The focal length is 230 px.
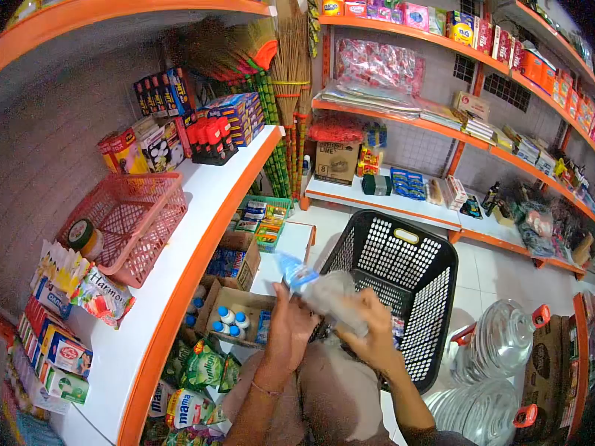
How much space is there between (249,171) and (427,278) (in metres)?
0.797

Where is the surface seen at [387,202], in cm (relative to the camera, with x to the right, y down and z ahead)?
(45.3, -10.5, 108.7)

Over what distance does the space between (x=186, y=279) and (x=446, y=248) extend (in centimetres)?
81.8

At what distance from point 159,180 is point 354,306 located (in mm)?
439

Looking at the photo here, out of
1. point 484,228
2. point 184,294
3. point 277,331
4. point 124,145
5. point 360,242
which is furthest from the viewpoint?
point 484,228

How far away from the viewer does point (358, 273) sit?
1010mm

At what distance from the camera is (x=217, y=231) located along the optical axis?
404 mm

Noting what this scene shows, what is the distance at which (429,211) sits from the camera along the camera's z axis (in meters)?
1.076

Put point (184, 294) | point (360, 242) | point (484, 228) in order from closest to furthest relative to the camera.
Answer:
point (184, 294) < point (360, 242) < point (484, 228)

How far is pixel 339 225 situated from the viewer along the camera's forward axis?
3.783 ft

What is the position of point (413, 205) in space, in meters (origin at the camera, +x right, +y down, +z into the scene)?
(0.614, -0.094, 1.095)

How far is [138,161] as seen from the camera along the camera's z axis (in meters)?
0.420

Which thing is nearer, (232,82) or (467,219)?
(232,82)

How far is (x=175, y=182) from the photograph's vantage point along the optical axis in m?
0.345

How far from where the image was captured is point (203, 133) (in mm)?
482

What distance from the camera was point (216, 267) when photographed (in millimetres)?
803

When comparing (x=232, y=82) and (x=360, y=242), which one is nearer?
(x=232, y=82)

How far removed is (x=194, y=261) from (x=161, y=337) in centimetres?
13.5

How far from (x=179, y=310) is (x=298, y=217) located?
0.994m

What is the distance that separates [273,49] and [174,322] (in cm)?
91.6

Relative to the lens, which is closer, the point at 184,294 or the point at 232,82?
the point at 184,294

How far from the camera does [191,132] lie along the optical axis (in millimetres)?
510

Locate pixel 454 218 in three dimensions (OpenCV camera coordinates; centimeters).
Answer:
(86.8, -2.9, 104.0)
